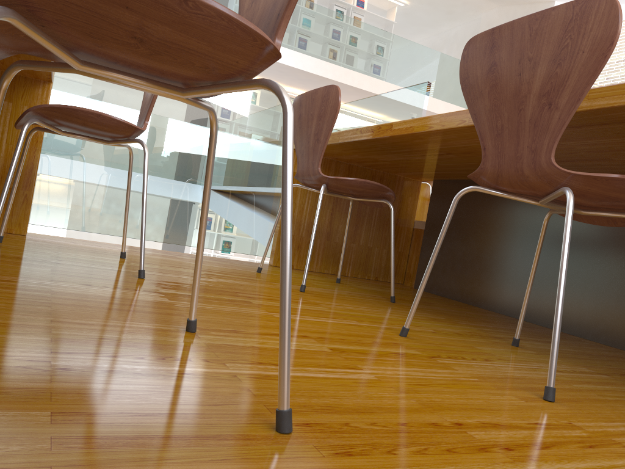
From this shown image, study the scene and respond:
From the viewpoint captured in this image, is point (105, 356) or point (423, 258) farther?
point (423, 258)

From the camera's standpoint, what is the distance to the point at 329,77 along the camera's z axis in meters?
7.69

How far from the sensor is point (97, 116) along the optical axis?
1.36m

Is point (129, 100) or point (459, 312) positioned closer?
point (459, 312)

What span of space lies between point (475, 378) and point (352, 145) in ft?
4.34

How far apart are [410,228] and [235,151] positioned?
1.02 m

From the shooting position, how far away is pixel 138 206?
2.26 metres

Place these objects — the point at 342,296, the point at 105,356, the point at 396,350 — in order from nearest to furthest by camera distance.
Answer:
1. the point at 105,356
2. the point at 396,350
3. the point at 342,296

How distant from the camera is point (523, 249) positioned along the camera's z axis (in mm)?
2153

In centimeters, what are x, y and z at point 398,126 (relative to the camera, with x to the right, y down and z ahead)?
(28, -36, 178)

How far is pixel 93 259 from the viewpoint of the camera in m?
1.63

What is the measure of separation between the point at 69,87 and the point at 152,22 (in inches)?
70.8

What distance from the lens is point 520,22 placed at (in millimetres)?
1063

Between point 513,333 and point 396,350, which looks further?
point 513,333

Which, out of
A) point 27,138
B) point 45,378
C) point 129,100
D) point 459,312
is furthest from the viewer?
point 129,100

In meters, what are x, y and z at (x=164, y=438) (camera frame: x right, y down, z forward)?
(-0.13, 0.18, 0.49)

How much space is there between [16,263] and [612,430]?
4.19ft

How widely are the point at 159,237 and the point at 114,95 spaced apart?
61cm

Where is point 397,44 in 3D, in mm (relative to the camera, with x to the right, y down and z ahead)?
(1298, -2899, 8254)

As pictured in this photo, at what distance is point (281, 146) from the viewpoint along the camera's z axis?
2.56 metres

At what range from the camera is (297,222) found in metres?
2.57

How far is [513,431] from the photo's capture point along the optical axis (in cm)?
69

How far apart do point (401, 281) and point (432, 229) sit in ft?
1.16
